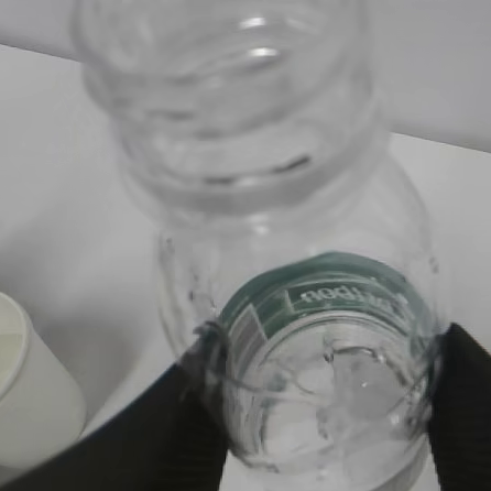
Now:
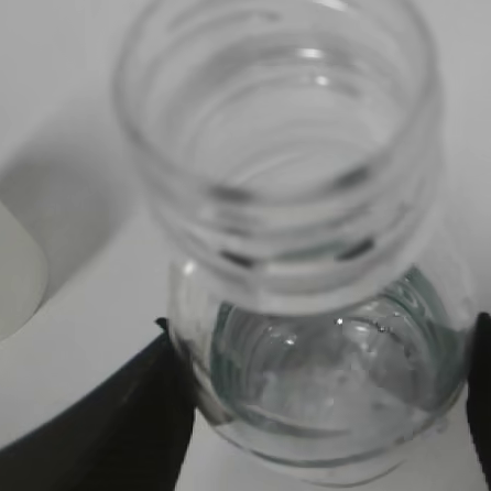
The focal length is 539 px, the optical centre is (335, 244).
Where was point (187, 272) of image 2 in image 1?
hidden
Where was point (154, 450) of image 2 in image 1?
on the gripper
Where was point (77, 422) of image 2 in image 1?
on the gripper
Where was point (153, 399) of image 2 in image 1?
on the gripper
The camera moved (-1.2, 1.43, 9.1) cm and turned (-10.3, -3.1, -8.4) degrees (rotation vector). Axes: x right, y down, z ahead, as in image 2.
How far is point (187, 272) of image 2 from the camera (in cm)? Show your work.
In image 1: hidden, so can't triangulate
Depth ≈ 23.9 cm
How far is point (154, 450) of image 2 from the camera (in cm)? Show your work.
In image 1: it moves with the camera, so can't triangulate
Depth ≈ 9.7 cm
